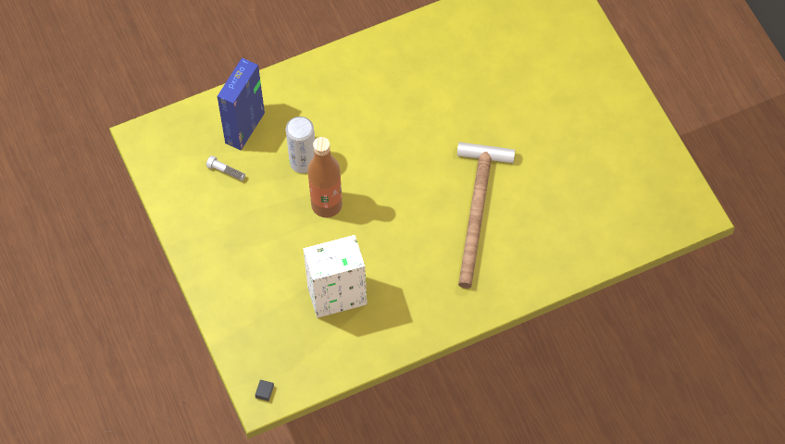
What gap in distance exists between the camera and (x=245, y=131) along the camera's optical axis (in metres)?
3.839

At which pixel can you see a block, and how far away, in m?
[264,390], 3.609 m

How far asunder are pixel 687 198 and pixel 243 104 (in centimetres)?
86.9

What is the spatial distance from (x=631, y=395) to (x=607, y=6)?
1.081 meters

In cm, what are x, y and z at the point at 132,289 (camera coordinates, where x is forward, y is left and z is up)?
(472.2, 62.0, -16.2)

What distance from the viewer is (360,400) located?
458.2cm

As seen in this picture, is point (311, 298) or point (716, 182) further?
point (716, 182)

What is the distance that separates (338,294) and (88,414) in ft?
3.816

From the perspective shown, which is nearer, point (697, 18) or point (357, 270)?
point (357, 270)

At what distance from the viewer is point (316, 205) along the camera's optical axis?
12.341ft

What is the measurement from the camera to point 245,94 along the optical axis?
374.7 centimetres

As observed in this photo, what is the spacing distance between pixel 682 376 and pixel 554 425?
32.7cm

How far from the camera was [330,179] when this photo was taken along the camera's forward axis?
3.667 metres

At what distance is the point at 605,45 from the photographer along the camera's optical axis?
3964 millimetres

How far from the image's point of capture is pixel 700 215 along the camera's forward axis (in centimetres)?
378.3

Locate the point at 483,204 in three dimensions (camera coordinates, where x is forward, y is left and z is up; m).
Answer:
(3.779, -0.174, 0.033)

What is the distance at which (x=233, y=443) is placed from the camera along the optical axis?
4537 millimetres

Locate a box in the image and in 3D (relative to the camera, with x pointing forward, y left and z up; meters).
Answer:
(241, 104), at (3.744, 0.286, 0.223)

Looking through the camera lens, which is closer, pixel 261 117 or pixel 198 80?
pixel 261 117
